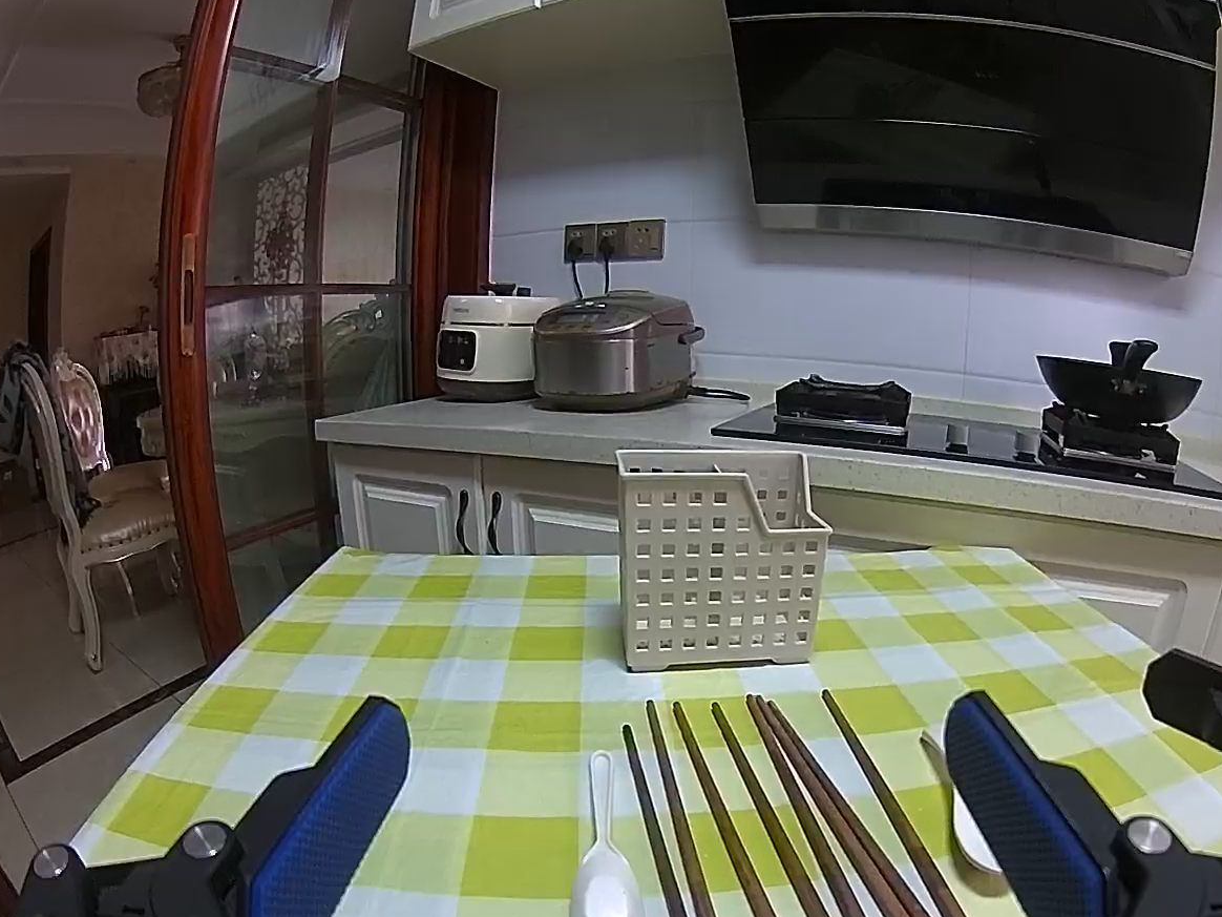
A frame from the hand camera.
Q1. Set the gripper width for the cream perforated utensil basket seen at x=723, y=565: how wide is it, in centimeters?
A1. About 14.6 centimeters.

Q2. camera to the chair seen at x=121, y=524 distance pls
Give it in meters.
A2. Somewhere near 1.567 meters.

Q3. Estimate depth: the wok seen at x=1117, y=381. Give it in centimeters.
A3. Roughly 77.9 centimeters.

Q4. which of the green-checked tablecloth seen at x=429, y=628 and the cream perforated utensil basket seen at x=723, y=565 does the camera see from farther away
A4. The green-checked tablecloth is the farther one.

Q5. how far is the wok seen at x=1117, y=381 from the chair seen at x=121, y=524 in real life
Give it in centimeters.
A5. They're about 262.9 centimeters apart.

